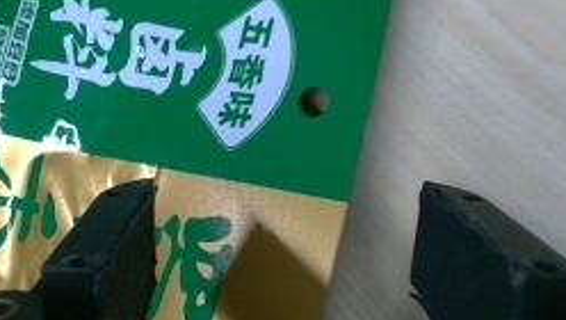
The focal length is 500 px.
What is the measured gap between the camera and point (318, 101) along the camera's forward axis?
0.122m

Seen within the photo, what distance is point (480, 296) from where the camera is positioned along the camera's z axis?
7.7 centimetres

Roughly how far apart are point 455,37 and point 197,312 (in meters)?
0.094

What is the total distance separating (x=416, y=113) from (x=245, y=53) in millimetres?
47

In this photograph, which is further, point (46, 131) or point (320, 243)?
point (46, 131)

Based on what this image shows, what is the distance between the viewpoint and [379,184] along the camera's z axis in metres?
0.127

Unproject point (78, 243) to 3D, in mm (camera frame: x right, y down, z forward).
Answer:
(-30, 12, 70)

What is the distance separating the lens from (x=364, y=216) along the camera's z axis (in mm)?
126

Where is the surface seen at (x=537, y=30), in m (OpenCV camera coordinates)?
(0.062, -0.031, 0.128)

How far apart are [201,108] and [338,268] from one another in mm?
54

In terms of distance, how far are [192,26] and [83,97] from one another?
3.8 cm

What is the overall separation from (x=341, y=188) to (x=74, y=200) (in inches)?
2.98

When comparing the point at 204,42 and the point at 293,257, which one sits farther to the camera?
the point at 204,42

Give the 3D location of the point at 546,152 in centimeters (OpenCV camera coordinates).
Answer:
(6.1, -0.2, 12.2)

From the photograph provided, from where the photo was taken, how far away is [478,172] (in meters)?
0.124

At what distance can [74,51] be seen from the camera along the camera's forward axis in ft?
0.468

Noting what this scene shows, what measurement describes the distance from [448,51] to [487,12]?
14 millimetres

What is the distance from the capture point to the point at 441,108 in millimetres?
129

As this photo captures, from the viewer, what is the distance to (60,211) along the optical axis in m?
0.136

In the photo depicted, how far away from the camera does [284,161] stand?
12.0 centimetres
